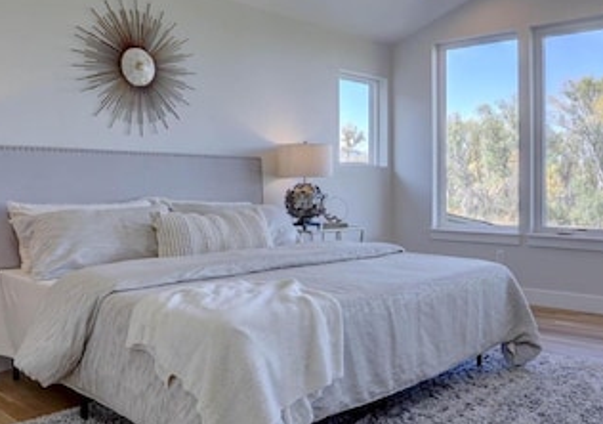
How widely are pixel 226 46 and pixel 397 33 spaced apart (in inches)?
78.6

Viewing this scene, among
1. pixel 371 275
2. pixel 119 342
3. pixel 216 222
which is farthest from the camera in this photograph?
pixel 216 222

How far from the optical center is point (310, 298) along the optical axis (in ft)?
7.52

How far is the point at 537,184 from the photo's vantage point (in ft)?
16.7

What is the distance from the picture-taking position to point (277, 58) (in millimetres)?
5055

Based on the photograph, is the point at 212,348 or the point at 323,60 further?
the point at 323,60

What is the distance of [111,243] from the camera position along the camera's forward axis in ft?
11.0

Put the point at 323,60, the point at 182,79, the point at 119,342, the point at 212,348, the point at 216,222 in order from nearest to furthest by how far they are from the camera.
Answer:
the point at 212,348
the point at 119,342
the point at 216,222
the point at 182,79
the point at 323,60

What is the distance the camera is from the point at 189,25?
4456 millimetres

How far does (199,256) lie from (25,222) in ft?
3.36

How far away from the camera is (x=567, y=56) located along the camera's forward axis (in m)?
4.89

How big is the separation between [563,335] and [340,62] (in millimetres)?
3137

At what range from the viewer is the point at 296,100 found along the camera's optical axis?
5.19 meters

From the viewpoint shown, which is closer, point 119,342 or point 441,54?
point 119,342

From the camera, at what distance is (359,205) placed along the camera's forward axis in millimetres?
5804

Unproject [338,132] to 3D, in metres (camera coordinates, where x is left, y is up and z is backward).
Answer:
(-0.37, 0.75, -5.63)

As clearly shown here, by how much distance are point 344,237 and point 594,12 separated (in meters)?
2.77

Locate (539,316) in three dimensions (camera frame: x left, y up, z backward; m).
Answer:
(-1.93, -0.84, -4.62)

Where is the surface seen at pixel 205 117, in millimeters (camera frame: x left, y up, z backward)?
(709, 709, -4568)

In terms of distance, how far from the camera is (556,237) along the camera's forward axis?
193 inches

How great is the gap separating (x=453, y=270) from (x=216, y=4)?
2831 millimetres

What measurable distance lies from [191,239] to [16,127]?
127 centimetres

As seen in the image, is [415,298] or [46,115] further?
[46,115]
